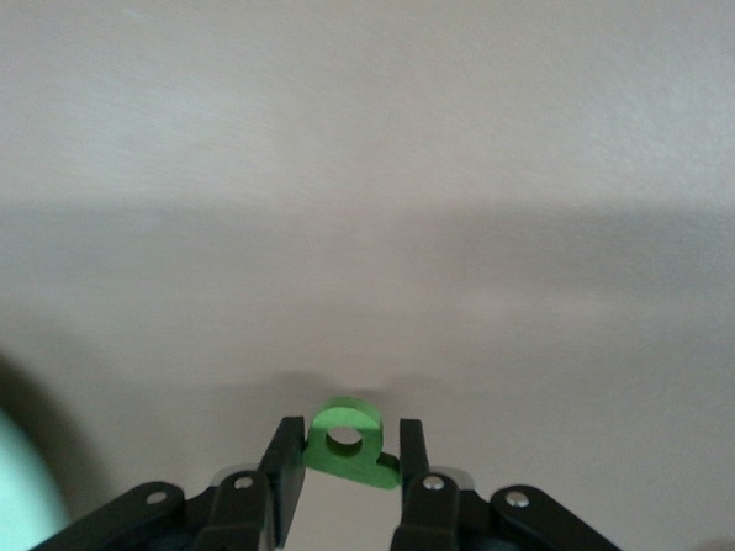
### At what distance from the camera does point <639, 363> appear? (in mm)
178

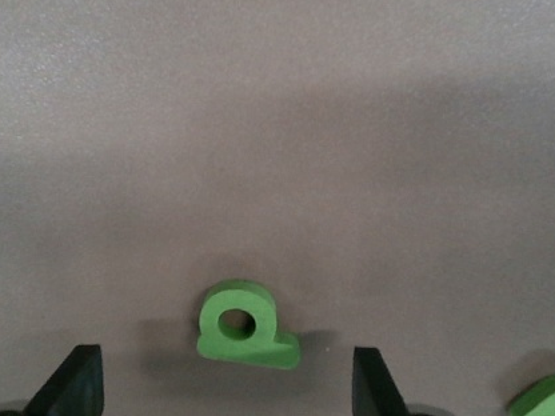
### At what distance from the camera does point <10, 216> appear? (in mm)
158

